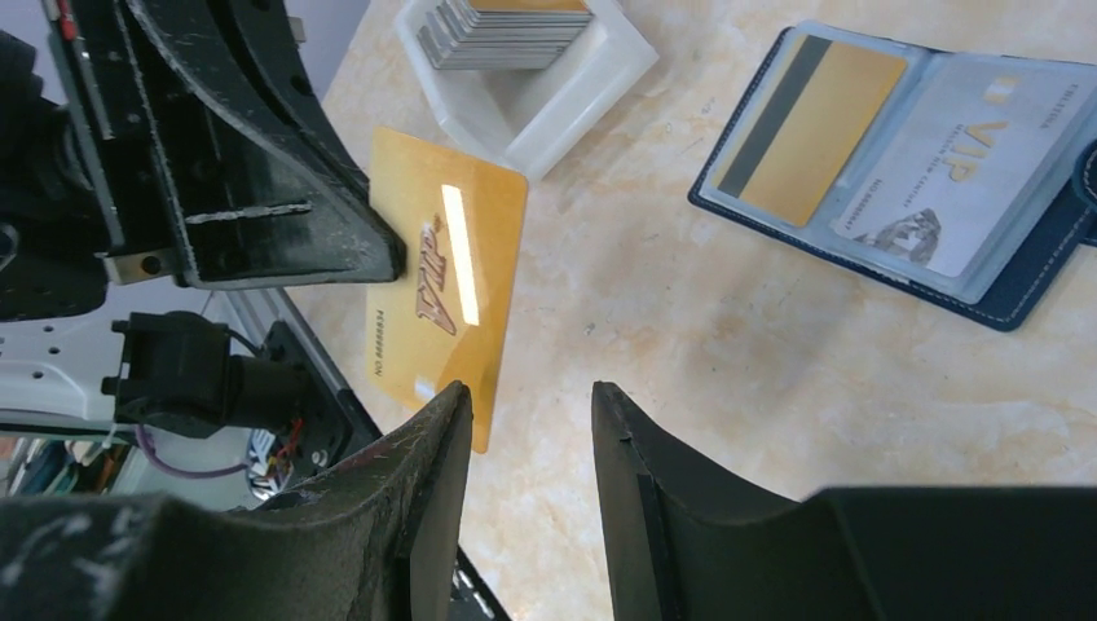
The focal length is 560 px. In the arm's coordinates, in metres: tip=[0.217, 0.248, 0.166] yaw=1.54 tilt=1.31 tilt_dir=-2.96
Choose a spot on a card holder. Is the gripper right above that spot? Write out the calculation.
Card holder: at (1064, 227)
Spot straight below the gripper: (741, 450)
Error right in the image ≈ 0.132 m
Error up in the image ≈ 0.067 m
Image right, in the arm's axes = (cos(yaw), sin(yaw)) = (cos(1.54), sin(1.54)) = (0.031, 1.000)
Image up, in the arm's axes = (-sin(yaw), cos(yaw)) = (-1.000, 0.031)
Move = error right * image right + error up * image up = 0.132 * (0.031, 1.000) + 0.067 * (-1.000, 0.031) = (-0.063, 0.134) m
Goal = tip + move = (0.217, 0.248) + (-0.063, 0.134) = (0.154, 0.382) m
Length of the move = sqrt((-0.063)^2 + 0.134^2) = 0.148 m
Lined up (within 0.02 m)? 0.148 >= 0.02, so no
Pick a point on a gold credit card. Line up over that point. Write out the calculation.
Gold credit card: at (832, 83)
Spot straight below the gripper: (741, 450)
Error right in the image ≈ 0.072 m
Error up in the image ≈ 0.162 m
Image right, in the arm's axes = (cos(yaw), sin(yaw)) = (cos(1.54), sin(1.54)) = (0.031, 1.000)
Image up, in the arm's axes = (-sin(yaw), cos(yaw)) = (-1.000, 0.031)
Move = error right * image right + error up * image up = 0.072 * (0.031, 1.000) + 0.162 * (-1.000, 0.031) = (-0.160, 0.077) m
Goal = tip + move = (0.217, 0.248) + (-0.160, 0.077) = (0.057, 0.325) m
Length of the move = sqrt((-0.160)^2 + 0.077^2) = 0.178 m
Already lined up (within 0.02 m)? 0.178 >= 0.02, so no
